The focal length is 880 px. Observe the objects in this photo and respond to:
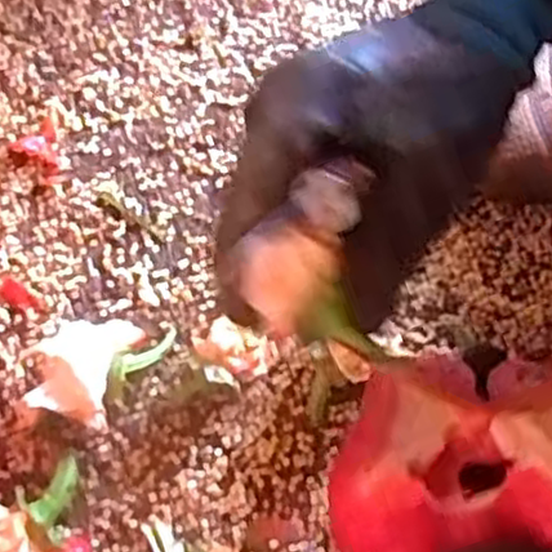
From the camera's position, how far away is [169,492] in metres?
0.461

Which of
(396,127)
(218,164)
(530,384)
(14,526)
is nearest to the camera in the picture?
(396,127)

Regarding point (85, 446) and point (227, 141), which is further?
point (227, 141)

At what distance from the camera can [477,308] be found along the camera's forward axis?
49.3 centimetres

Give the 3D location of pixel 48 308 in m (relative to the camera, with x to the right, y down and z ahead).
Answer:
(-0.129, 0.018, 0.496)

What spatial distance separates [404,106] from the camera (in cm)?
28.3

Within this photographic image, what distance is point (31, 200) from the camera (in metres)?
0.515

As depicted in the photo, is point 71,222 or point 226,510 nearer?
point 226,510

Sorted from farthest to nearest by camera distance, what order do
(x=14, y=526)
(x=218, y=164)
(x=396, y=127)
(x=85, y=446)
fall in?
(x=218, y=164) > (x=85, y=446) > (x=14, y=526) > (x=396, y=127)

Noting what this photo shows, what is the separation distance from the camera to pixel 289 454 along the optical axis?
47.0 cm

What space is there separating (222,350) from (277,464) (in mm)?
68

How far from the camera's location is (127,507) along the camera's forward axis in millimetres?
458

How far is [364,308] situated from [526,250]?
25.4 cm

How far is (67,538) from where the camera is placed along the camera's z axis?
45.5 centimetres

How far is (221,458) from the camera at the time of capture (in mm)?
470

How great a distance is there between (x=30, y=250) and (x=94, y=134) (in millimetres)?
82

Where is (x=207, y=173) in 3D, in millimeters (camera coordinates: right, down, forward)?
(-41, -62, 522)

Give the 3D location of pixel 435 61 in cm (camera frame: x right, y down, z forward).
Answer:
(5.4, -7.3, 29.4)

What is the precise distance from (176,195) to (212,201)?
2.2 centimetres

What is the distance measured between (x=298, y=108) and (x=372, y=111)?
24mm

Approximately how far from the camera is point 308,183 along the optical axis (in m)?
0.268

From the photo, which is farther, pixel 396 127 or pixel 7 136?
pixel 7 136

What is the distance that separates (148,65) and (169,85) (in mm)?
21
